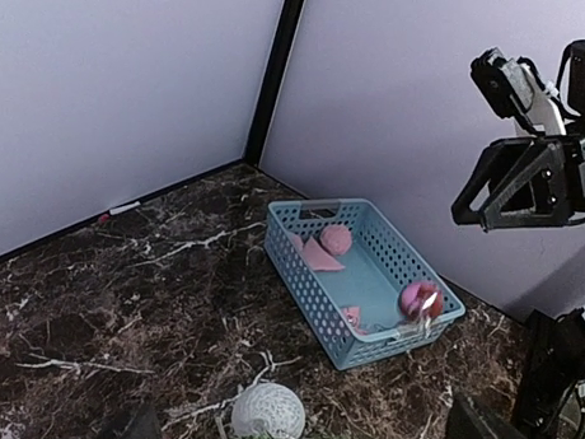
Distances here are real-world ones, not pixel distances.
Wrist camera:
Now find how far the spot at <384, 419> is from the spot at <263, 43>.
Best guess: 737 millimeters.

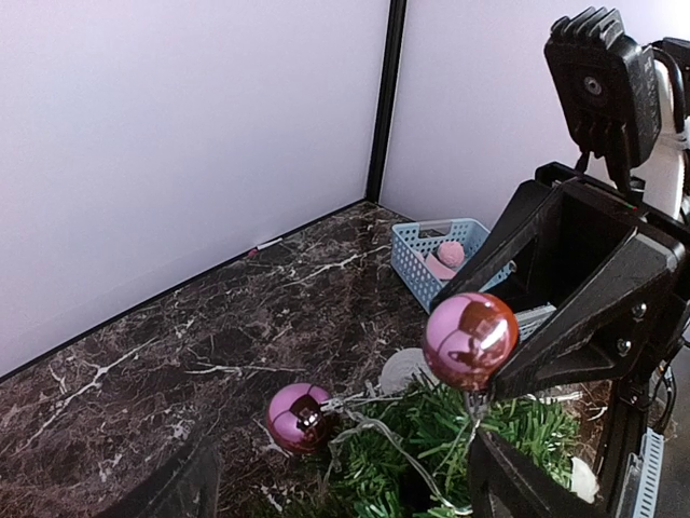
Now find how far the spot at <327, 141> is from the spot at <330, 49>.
Best guess: 214 millimeters.

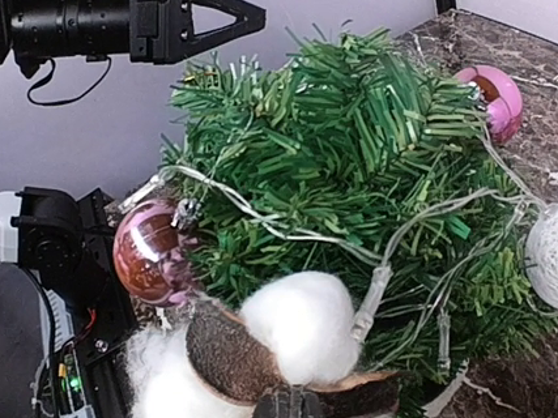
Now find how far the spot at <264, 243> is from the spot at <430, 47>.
Best guess: 631 millimeters.

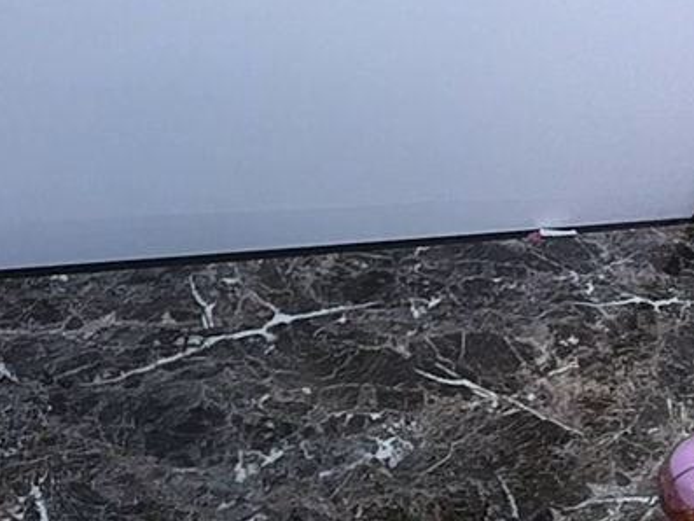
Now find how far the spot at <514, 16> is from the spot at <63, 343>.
Best guess: 538 millimeters.

